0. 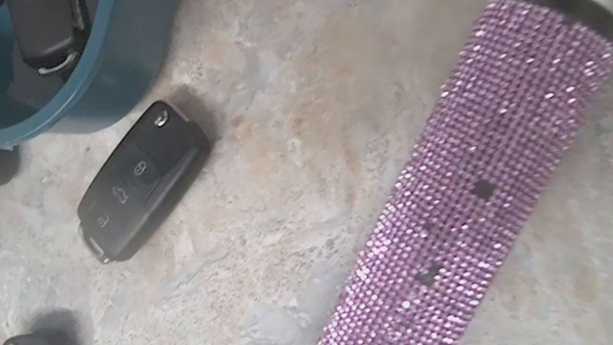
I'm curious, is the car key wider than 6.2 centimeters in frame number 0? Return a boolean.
false
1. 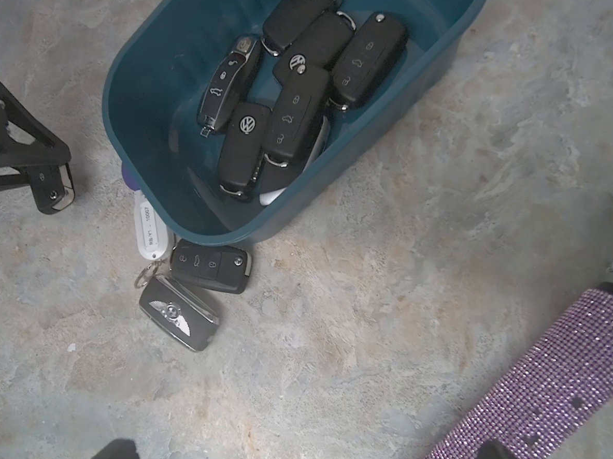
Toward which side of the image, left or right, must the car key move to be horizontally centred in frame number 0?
right
